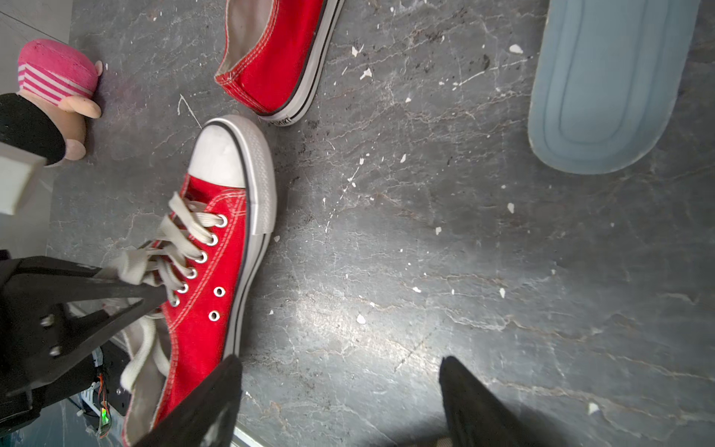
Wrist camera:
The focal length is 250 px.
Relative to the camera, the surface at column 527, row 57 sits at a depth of 17.7 centimeters.
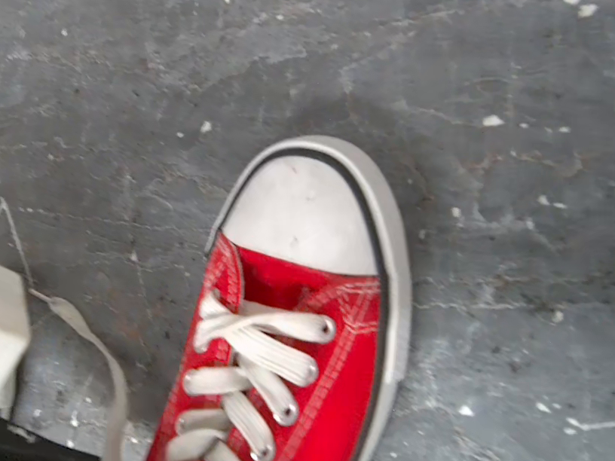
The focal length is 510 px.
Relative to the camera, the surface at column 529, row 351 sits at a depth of 21.3 centimeters.
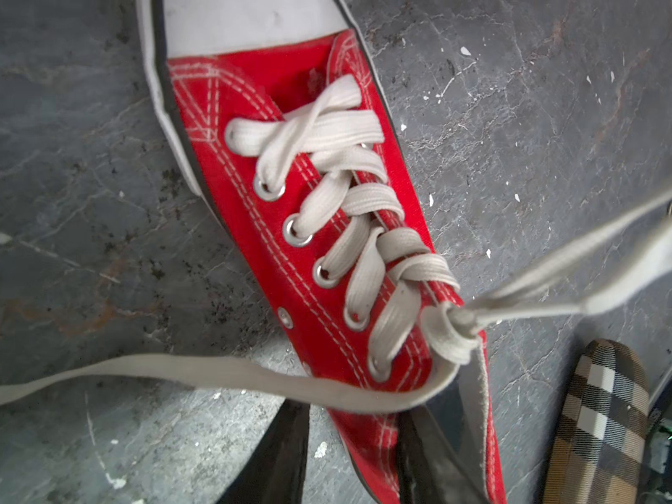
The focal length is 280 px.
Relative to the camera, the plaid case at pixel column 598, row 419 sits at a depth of 20.6 centimeters.
